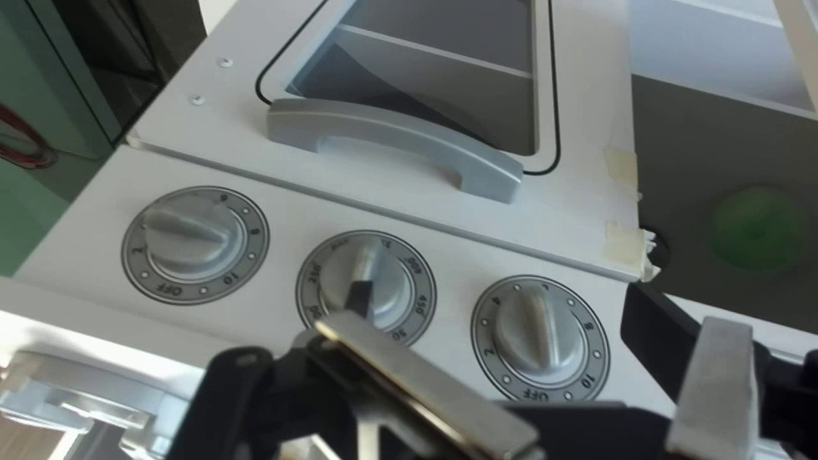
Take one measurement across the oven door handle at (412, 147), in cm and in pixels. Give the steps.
Actual span ≈ 12.3 cm
Edge pixels: (269, 109), (521, 176)
Apparent span = sqrt((521 - 269)^2 + (176 - 109)^2) = 261 px
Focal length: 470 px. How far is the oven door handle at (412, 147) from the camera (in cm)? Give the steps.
Distance = focal length * actual span / apparent span = 470 * 12.3 / 261 = 22.1 cm
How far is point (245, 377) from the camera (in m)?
0.098
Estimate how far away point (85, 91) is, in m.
1.470
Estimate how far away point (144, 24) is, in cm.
156.6
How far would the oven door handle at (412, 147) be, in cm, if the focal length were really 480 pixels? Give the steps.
Distance = focal length * actual span / apparent span = 480 * 12.3 / 261 = 22.6 cm
